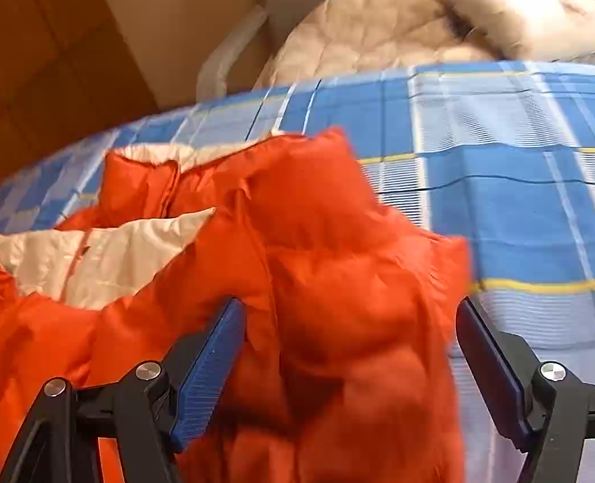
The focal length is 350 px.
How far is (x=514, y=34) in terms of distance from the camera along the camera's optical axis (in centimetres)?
47.9

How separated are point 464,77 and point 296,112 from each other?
225mm

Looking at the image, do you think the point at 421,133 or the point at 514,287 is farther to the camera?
the point at 421,133

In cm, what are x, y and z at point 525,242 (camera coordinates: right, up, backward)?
(17.4, -0.3, -23.1)

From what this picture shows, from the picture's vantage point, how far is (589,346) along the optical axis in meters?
0.168

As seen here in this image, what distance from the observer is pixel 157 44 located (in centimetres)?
142.4

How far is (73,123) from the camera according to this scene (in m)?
1.232

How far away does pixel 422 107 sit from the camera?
0.364 m

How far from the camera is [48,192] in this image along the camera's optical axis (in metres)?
0.575

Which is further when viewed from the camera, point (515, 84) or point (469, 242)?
point (515, 84)

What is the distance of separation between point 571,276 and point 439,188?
5.42 inches

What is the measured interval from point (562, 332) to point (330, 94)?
387 millimetres

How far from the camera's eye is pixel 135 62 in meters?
1.519

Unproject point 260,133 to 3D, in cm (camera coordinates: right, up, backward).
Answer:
(-4.8, 13.4, -42.7)

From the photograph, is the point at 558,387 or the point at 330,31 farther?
the point at 330,31

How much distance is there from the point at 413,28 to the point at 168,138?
0.627 metres

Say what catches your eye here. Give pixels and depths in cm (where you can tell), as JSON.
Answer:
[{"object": "beige quilt", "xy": [380, 31], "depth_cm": 71.9}, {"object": "white pillow", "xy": [550, 1], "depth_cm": 44.9}, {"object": "jacket", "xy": [327, 287]}]

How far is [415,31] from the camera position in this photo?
0.707 metres
